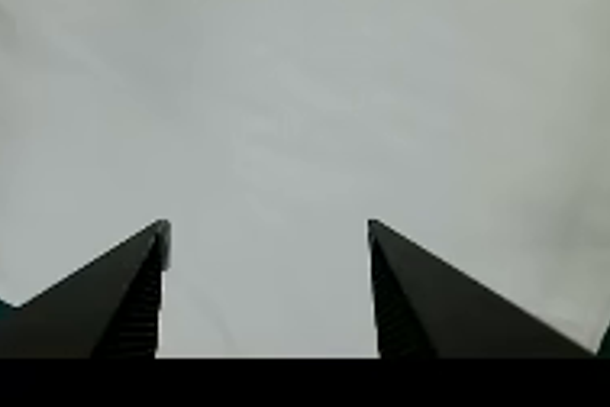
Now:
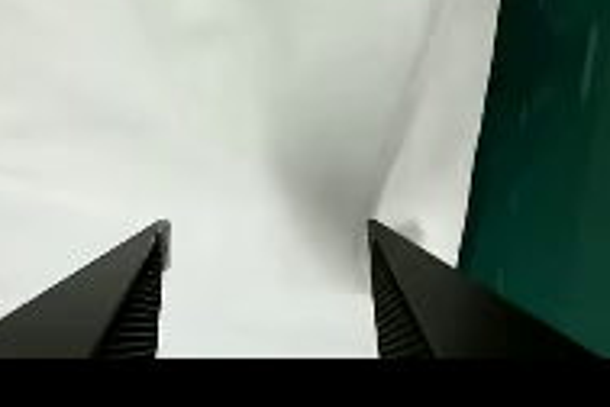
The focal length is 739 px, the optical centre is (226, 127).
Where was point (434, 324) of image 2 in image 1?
on the gripper
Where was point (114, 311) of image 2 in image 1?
on the gripper
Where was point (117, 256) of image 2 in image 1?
on the gripper
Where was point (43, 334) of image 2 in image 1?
on the gripper
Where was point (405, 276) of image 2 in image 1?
on the gripper
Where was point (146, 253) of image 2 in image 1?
on the gripper
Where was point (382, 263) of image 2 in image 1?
on the gripper
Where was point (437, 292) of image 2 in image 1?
on the gripper
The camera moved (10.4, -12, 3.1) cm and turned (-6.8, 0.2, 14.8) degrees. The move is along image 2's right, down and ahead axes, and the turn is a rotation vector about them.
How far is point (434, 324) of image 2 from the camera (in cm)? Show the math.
Match in image 1: it moves with the camera, so can't triangulate
Depth by eye ≈ 11.9 cm
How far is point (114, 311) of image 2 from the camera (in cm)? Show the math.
Match in image 1: it moves with the camera, so can't triangulate
Depth by eye ≈ 12.8 cm
